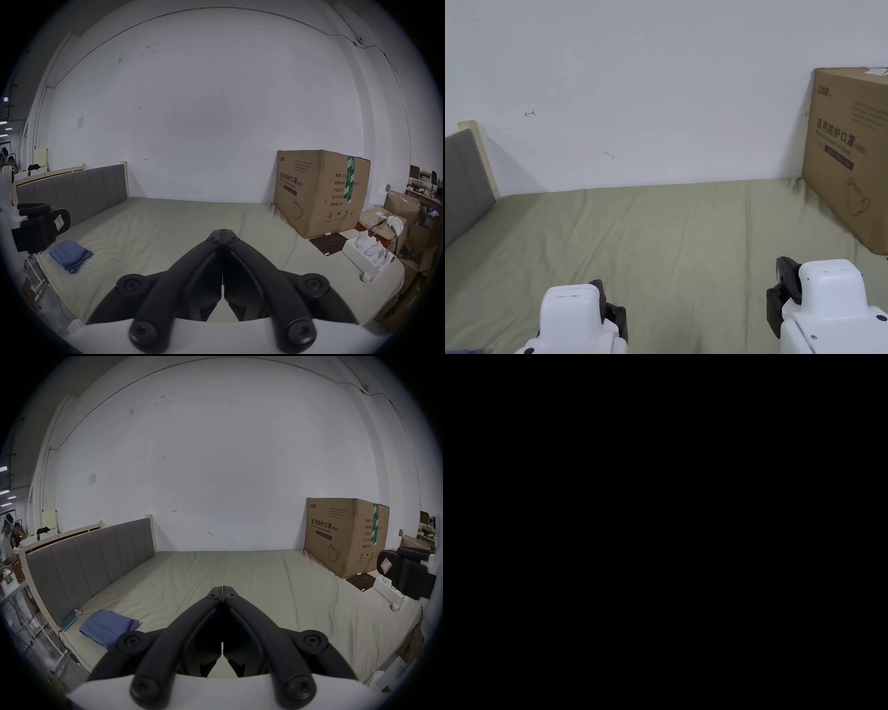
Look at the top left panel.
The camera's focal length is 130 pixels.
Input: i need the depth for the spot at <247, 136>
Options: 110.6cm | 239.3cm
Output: 110.6cm
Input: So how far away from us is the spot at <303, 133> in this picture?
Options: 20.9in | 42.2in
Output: 42.2in
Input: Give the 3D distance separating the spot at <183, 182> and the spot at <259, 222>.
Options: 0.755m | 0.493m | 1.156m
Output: 0.755m
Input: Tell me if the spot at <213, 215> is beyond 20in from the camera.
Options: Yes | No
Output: Yes
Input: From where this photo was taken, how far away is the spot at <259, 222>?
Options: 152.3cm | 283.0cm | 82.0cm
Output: 82.0cm
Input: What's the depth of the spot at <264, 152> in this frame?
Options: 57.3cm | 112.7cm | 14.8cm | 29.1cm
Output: 112.7cm
